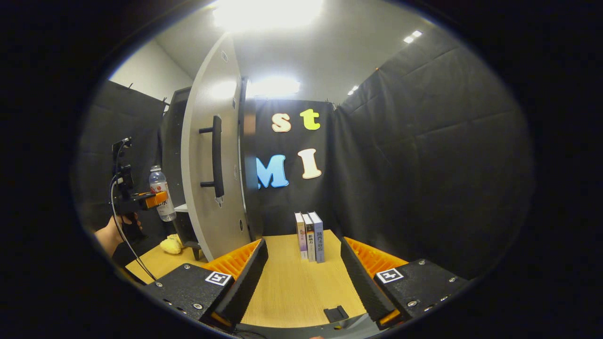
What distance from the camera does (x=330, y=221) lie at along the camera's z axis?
120.4 centimetres

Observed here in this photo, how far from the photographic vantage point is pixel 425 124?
0.47m

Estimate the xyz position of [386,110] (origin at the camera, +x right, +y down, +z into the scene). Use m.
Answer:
(0.494, -0.414, 0.712)

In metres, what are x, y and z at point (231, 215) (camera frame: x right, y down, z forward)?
(-0.180, 0.124, 0.335)

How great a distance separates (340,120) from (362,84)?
0.49 metres

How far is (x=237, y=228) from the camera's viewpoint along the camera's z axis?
37.2cm

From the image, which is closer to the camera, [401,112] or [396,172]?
[401,112]

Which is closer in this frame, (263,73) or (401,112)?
(401,112)

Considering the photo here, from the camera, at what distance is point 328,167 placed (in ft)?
4.24

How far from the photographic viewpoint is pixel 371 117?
0.87m

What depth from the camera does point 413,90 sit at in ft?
1.55

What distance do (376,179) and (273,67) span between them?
2.59m

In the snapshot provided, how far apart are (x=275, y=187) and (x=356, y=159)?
0.70 metres

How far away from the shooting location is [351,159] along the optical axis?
116.5 cm

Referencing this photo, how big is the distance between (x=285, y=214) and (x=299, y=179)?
0.35 meters

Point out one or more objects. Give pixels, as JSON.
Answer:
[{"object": "table", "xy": [292, 292]}]

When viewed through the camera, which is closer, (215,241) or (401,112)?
(215,241)

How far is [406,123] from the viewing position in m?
0.58
